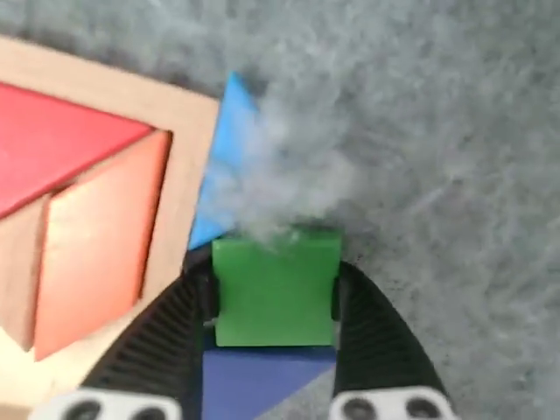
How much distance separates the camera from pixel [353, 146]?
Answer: 10.9 cm
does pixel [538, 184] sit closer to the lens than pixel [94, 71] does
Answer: no
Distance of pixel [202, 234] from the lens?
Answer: 11.0 cm
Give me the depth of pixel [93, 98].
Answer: 9.6 cm
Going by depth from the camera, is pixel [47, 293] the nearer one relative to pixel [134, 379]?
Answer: no
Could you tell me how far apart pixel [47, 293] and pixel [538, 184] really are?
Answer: 14.2 cm
